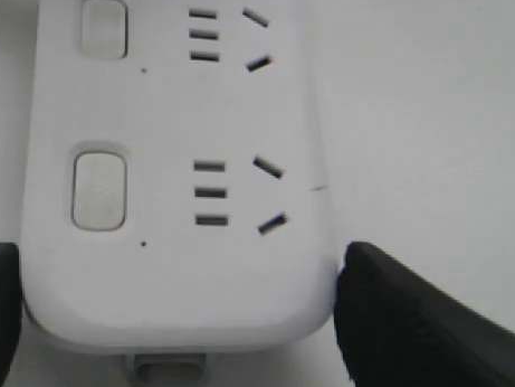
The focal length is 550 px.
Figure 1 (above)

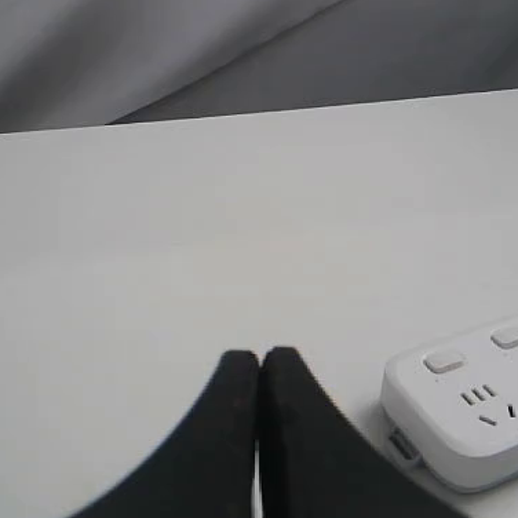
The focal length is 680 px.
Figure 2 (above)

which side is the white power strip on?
right
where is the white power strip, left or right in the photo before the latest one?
left
